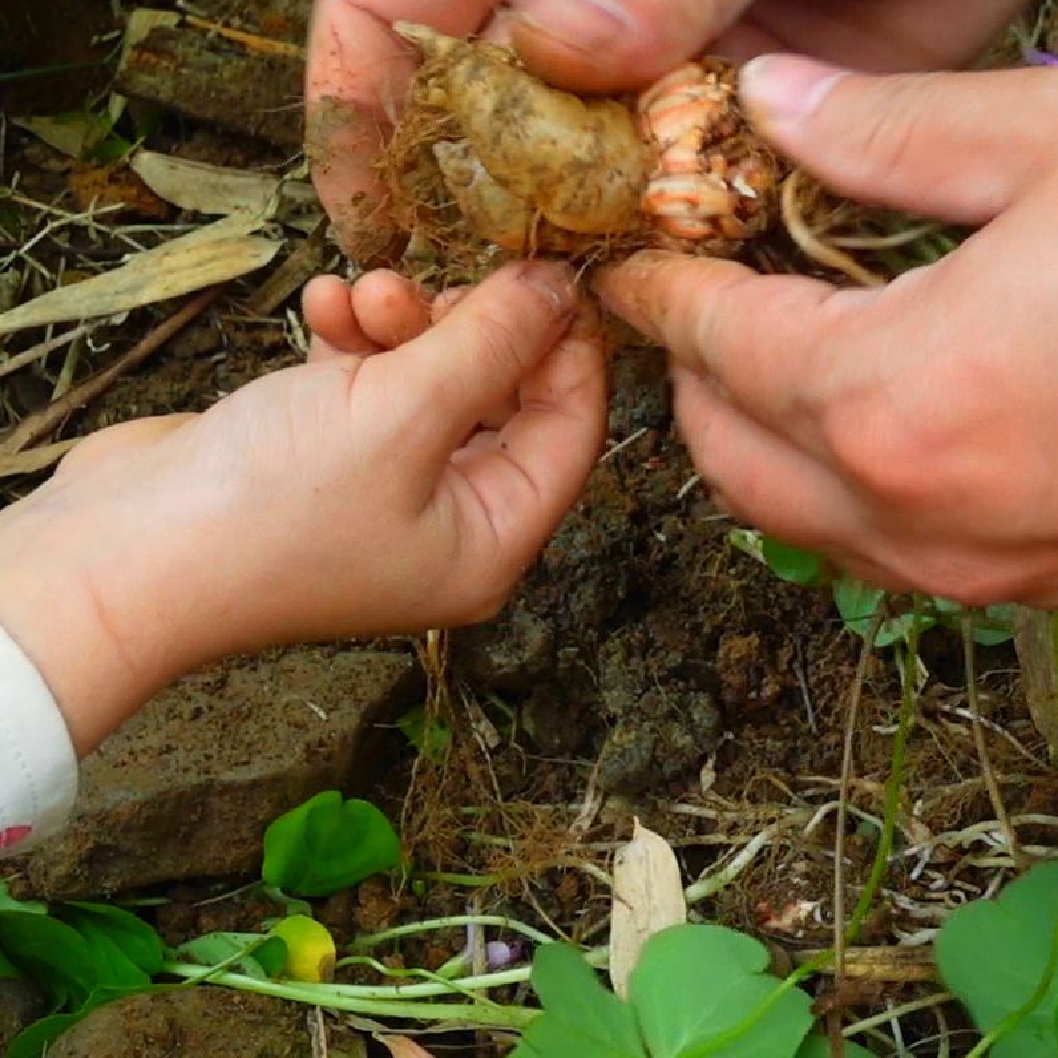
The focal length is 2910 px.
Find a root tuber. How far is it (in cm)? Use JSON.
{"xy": [572, 161], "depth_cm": 52.1}
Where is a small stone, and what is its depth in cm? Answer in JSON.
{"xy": [223, 767], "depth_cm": 57.7}
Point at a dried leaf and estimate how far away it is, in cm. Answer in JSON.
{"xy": [140, 281], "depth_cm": 66.4}
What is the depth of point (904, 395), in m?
0.447
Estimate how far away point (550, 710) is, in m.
0.601
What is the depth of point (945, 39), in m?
0.592
